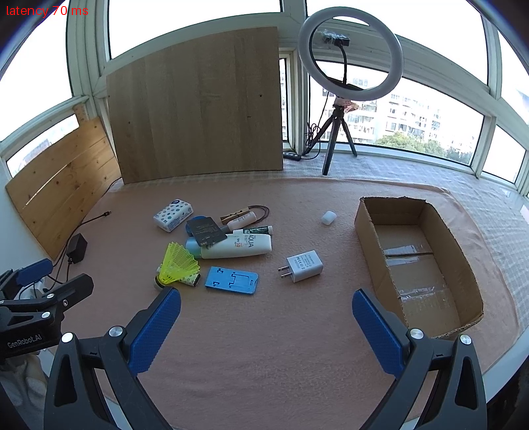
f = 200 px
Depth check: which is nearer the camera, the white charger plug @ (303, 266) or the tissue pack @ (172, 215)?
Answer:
I'd say the white charger plug.
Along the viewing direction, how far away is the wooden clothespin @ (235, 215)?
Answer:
That's 15.5 inches.
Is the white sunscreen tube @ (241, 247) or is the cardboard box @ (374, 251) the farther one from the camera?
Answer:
The white sunscreen tube, by depth.
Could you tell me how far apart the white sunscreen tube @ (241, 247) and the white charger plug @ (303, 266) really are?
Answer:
About 4.0 inches.
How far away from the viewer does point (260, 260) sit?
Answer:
12.9 inches from the camera.
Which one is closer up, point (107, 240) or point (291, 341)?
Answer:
Going with point (291, 341).
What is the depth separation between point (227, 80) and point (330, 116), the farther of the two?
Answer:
2.8 inches more distance.
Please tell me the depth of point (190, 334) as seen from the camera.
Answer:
It's about 9.5 inches away.
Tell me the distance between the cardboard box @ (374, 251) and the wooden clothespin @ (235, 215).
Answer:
Best guess: 10.2 inches.
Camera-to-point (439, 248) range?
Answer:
Maybe 10.9 inches.
